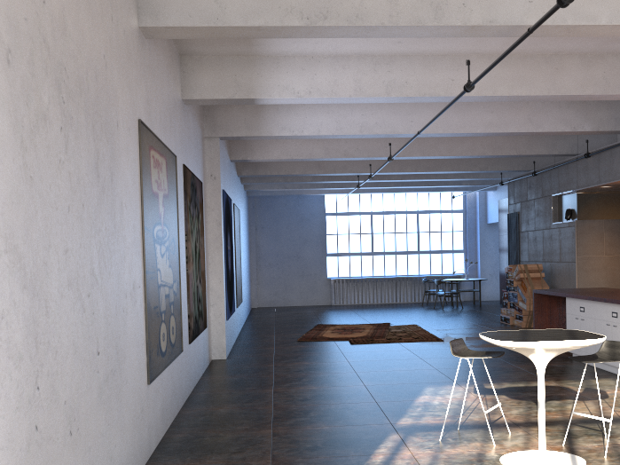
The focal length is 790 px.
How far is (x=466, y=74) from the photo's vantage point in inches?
378

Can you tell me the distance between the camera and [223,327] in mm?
12336

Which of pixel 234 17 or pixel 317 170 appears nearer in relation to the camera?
pixel 234 17

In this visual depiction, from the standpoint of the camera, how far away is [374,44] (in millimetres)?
9099

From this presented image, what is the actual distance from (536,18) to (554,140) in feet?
30.5

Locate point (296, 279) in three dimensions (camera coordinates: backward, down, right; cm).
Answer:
(-2540, 154, -43)

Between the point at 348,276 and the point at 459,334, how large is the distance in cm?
1086

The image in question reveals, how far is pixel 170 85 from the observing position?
333 inches

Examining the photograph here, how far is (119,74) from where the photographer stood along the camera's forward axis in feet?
18.5

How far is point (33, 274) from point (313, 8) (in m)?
3.92

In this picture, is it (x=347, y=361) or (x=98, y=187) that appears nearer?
(x=98, y=187)

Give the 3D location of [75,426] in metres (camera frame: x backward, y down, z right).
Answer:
(-4.05, 1.00, -1.21)

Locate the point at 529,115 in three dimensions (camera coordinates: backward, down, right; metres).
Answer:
(-12.56, -1.86, 3.49)

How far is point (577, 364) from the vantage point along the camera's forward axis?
1055 centimetres

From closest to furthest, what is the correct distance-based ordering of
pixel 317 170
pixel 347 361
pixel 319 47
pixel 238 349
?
pixel 319 47
pixel 347 361
pixel 238 349
pixel 317 170

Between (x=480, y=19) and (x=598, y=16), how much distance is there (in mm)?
1017

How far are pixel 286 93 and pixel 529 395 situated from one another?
448 centimetres

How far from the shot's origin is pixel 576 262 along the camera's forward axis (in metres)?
15.0

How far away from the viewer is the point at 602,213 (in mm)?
15234

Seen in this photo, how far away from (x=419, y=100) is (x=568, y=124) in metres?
3.92

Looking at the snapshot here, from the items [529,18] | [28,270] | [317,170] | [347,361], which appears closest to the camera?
[28,270]

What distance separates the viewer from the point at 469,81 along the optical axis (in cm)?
831

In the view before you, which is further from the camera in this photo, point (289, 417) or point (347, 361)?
point (347, 361)
